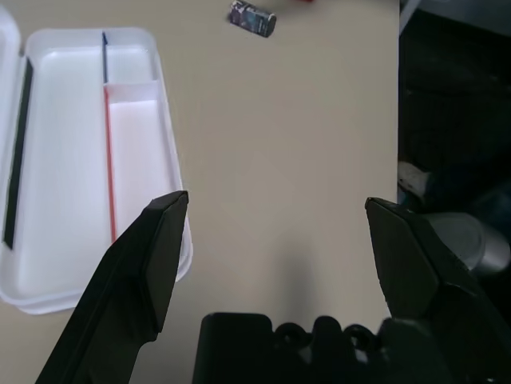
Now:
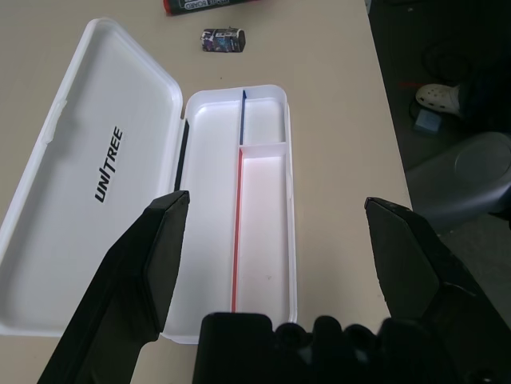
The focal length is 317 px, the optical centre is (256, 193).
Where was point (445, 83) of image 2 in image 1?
[419, 167]
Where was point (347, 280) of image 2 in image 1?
[309, 303]
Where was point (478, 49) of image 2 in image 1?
[453, 149]
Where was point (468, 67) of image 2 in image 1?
[441, 161]
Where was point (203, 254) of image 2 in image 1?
hidden
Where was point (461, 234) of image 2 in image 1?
hidden
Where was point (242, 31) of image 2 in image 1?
[275, 16]
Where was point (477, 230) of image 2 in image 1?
hidden
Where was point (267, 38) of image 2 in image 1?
[297, 34]
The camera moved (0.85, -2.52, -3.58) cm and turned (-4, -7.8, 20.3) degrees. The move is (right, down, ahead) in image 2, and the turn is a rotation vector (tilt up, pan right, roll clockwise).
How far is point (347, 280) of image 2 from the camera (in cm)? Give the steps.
In image 1: (309, 303)
Lens distortion: small
With the camera's turn undone = (309, 303) rotated by (4, 7.8, -20.3) degrees = (385, 250)
Shift in x = 385 - 347 = 38 px
Pixels from centre = 385 - 256 = 129 px
Depth = (focal length * move right - pixels from centre * move ahead) / shift = (317 * 0.85 - 129 * (-3.58)) / 38 = (269.45 - (-461.82)) / 38 = 731.27 / 38 = 19.2 cm
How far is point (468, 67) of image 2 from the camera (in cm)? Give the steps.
In image 1: (441, 161)
Lens distortion: small
With the camera's turn undone = (441, 161) rotated by (4, 7.8, -20.3) degrees = (477, 57)
Shift in y = 57 - 67 = -10 px
Pixels from centre = 57 - 193 = -136 px
Depth = (focal length * move down - pixels from centre * move ahead) / shift = (317 * (-2.52) - (-136) * (-3.58)) / (-10) = (-798.84 - 486.88) / (-10) = -1285.72 / (-10) = 128.6 cm
